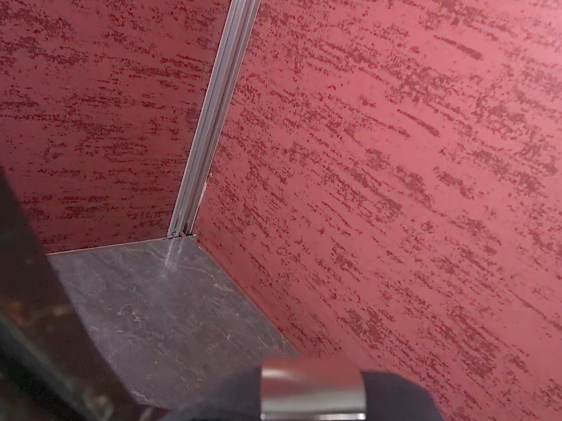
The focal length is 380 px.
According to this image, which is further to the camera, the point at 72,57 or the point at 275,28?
the point at 275,28

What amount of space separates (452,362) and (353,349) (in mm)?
149

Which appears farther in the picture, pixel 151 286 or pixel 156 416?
pixel 151 286

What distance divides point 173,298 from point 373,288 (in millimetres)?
317

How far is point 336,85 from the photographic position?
22.61 inches

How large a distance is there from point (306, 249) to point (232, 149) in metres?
0.24

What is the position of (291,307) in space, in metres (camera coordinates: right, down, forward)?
(0.018, 0.159, 0.659)

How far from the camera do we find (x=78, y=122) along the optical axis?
591 millimetres

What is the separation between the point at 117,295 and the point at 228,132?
0.34 m

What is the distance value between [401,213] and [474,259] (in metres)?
0.11

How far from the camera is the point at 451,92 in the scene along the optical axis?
46.6 cm

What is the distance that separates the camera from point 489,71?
0.44 metres

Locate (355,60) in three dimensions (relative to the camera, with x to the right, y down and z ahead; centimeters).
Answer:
(10.4, -19.3, 55.2)

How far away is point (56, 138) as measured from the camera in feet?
1.91

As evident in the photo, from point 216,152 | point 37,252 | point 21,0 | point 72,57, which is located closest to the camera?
point 37,252

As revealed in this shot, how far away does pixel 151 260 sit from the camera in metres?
0.68

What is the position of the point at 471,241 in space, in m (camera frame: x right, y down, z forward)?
(0.227, 0.036, 0.457)

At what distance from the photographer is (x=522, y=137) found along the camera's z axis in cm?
41.9

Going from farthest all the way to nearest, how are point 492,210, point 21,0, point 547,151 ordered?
point 21,0, point 492,210, point 547,151

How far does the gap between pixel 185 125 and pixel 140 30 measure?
173 millimetres

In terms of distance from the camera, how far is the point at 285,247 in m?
0.66

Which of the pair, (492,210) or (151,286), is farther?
(151,286)

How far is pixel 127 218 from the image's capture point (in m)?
0.74
